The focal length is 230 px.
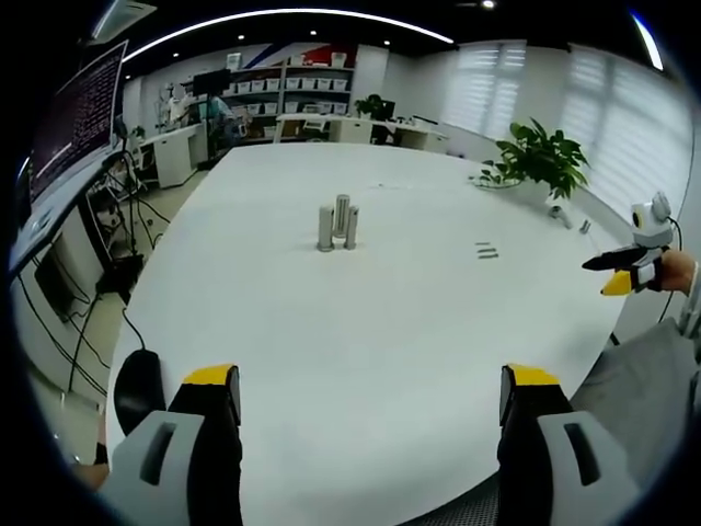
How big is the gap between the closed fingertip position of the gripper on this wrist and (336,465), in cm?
9.6

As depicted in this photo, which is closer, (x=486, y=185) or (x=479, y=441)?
(x=479, y=441)

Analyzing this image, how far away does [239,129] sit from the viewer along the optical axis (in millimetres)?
3194

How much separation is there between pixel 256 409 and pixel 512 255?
1.567 ft

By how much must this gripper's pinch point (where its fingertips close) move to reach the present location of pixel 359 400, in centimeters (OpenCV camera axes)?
(-0.9, 5.5, 5.9)

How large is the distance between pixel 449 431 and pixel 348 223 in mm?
276

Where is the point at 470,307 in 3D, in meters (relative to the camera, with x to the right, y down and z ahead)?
(0.135, 0.052, 0.278)

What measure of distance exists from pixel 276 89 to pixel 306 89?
2.029 ft

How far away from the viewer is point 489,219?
0.518m

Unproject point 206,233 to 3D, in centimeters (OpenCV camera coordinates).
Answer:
(-26.9, -5.7, 32.0)

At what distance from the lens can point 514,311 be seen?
0.281 meters

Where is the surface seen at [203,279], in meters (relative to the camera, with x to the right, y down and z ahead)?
(-0.211, 0.016, 0.246)

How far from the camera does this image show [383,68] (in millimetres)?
3670

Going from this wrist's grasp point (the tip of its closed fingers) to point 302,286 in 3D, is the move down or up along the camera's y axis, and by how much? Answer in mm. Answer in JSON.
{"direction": "up", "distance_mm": 36}

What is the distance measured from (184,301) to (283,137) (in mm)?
4802

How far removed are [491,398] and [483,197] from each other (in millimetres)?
646

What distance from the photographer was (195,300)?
220 millimetres

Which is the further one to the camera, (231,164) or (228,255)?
(231,164)

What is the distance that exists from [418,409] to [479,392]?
2.64 inches

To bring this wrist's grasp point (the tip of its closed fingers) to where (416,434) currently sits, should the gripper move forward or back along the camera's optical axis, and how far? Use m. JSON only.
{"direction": "forward", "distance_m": 0.038}

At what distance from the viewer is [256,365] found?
0.600 ft

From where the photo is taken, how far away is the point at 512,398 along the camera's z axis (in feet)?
0.238

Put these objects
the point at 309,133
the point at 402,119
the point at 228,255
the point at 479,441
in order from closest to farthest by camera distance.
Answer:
the point at 479,441 → the point at 228,255 → the point at 402,119 → the point at 309,133

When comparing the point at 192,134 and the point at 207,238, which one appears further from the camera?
the point at 192,134

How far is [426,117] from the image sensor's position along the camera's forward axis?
3.786m

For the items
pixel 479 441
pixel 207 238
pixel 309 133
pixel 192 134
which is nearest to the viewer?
pixel 479 441

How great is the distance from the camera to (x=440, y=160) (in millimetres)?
1001
